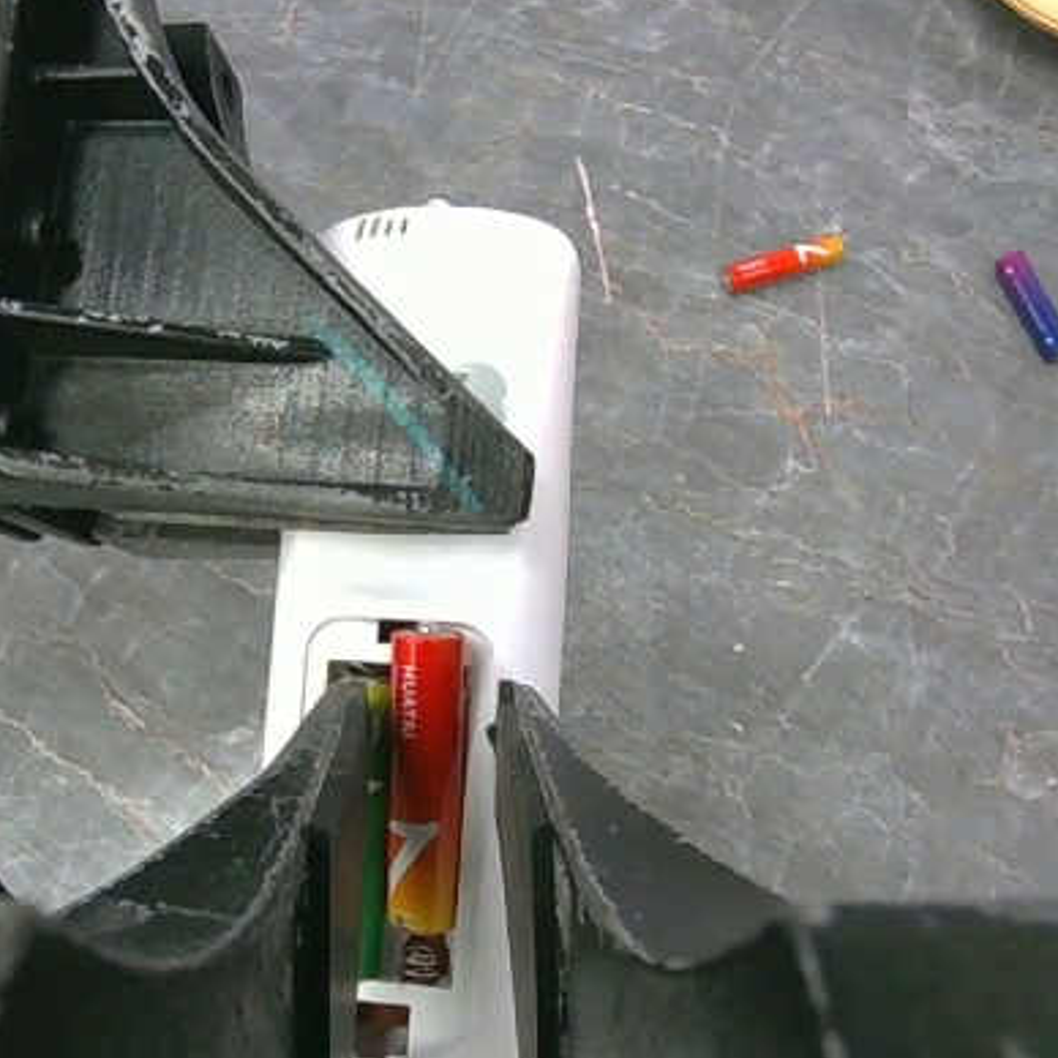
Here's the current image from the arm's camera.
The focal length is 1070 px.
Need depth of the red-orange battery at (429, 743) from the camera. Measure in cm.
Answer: Roughly 14.9 cm.
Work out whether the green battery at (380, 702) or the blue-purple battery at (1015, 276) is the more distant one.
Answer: The blue-purple battery, it's more distant.
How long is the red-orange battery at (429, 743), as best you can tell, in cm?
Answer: 4.2 cm, roughly.
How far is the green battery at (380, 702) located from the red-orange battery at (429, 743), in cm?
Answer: I get 0.9 cm.
